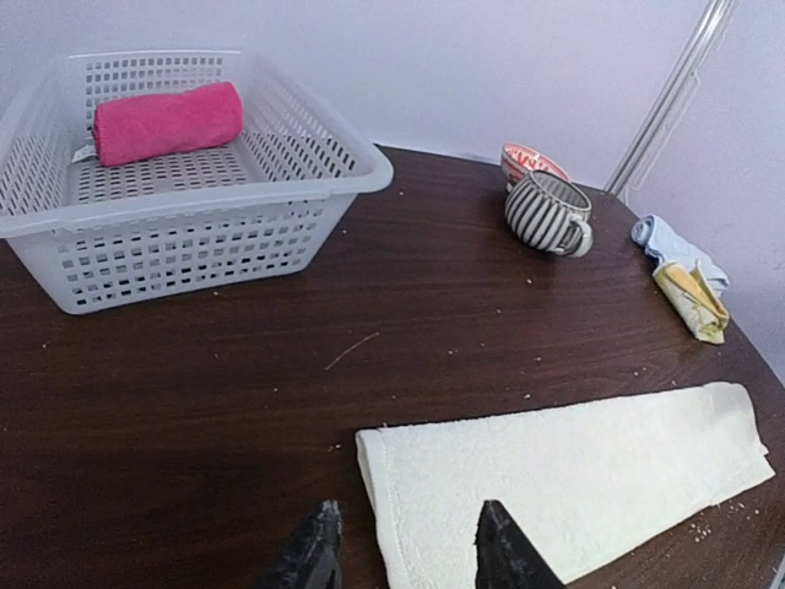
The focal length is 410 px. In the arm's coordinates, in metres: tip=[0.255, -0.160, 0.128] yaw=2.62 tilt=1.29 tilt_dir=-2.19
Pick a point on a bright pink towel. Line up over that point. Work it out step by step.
Bright pink towel: pixel (140, 128)
Going straight down, the gripper lands at: (329, 587)
Error right in the picture: about -0.247 m
Error up in the picture: about 0.307 m
Picture right, in the arm's axes = (cos(yaw), sin(yaw)) = (cos(2.62), sin(2.62)) = (-0.867, 0.498)
Picture up, in the arm's axes = (-sin(yaw), cos(yaw)) = (-0.498, -0.867)
Move = error right * picture right + error up * picture up = -0.247 * (-0.867, 0.498) + 0.307 * (-0.498, -0.867) = (0.061, -0.389) m
Goal = tip + move = (0.255, -0.160) + (0.061, -0.389) = (0.316, -0.549) m
Distance to move = sqrt(0.061^2 + (-0.389)^2) = 0.394 m
Lined up before the move (within 0.02 m)? 0.394 >= 0.02, so no
